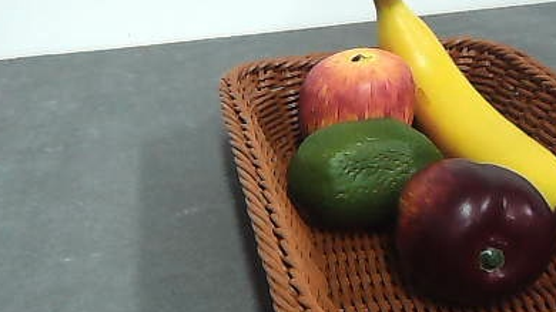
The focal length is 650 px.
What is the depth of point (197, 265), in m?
0.350
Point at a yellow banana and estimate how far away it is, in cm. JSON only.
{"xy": [456, 99], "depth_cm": 37.1}
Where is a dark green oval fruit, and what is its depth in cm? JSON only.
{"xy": [359, 170], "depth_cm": 32.1}
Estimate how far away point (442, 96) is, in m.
0.375
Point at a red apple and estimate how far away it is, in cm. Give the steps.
Pixel: (357, 89)
Edge pixels: (300, 94), (414, 83)
Span in pixels = sqrt((414 - 300)^2 + (94 - 83)^2) = 115 px
Physical span: about 6.4 cm
Distance = focal length * physical span / span in pixels = 650 * 6.4 / 115 = 36.2 cm
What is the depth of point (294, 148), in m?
0.426
